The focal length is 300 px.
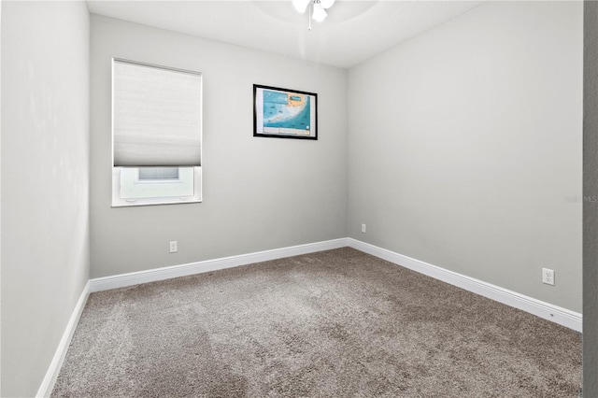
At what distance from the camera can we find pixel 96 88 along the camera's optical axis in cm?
288

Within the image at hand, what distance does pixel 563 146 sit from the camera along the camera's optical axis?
2256 mm

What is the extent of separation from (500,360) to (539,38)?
7.87ft

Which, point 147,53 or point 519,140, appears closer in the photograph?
point 519,140

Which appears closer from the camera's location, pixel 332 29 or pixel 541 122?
pixel 541 122

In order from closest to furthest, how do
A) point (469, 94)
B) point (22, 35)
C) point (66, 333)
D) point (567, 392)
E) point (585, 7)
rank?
point (585, 7)
point (22, 35)
point (567, 392)
point (66, 333)
point (469, 94)

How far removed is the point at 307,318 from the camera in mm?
2410

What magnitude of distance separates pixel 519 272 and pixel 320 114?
293 centimetres

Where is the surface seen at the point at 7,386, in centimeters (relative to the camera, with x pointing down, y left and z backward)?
(70, 108, -112)

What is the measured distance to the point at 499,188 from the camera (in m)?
2.68

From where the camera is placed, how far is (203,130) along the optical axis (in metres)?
3.43

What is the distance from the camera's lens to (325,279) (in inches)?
128

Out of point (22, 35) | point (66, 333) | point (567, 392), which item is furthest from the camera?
point (66, 333)

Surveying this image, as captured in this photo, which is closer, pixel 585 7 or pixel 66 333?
pixel 585 7

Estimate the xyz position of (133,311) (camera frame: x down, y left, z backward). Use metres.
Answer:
(0.95, 1.40, -2.53)

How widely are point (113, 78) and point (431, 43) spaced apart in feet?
10.8

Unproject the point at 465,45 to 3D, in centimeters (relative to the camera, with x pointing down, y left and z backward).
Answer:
(-148, -160, -289)

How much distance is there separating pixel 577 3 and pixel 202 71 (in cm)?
332

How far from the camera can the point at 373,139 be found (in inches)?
159

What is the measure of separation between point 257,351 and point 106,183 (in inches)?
88.6

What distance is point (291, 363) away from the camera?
72.0 inches

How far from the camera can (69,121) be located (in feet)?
6.90

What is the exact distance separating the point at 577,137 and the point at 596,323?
235 centimetres
